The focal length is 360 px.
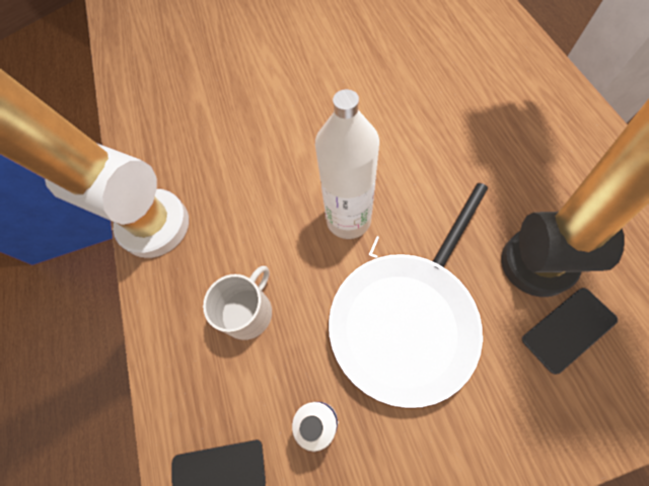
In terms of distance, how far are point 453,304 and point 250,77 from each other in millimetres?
694

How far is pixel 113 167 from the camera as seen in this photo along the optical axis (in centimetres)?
52.7

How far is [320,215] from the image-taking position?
0.720 m

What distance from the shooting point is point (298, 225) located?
0.715 metres

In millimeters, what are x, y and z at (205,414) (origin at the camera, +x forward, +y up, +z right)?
(593, -280, -194)

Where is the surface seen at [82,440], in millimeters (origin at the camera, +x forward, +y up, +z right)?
(1359, -741, -904)

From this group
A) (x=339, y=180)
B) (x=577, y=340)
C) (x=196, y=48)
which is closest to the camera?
(x=339, y=180)

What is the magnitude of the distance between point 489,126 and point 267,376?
67.1 centimetres

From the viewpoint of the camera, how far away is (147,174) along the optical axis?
1.925 ft

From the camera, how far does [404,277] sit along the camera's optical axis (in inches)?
25.75

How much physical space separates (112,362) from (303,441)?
130.5 cm

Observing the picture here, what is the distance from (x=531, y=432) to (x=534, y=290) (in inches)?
8.62

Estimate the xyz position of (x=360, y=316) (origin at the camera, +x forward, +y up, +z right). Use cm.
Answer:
(63.3, -12.8, 6.3)

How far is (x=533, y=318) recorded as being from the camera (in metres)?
0.614

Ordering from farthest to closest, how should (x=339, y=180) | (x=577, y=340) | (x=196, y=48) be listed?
(x=196, y=48) > (x=577, y=340) > (x=339, y=180)

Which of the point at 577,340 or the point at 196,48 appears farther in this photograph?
the point at 196,48

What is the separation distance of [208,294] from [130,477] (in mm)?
1163

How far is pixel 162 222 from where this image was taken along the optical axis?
0.690m

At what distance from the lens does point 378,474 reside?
21.40 inches

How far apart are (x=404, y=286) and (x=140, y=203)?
46.8 cm

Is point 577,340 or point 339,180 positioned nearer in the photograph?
point 339,180

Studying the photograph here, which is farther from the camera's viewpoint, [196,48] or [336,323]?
[196,48]

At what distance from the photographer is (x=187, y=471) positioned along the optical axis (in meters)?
0.556
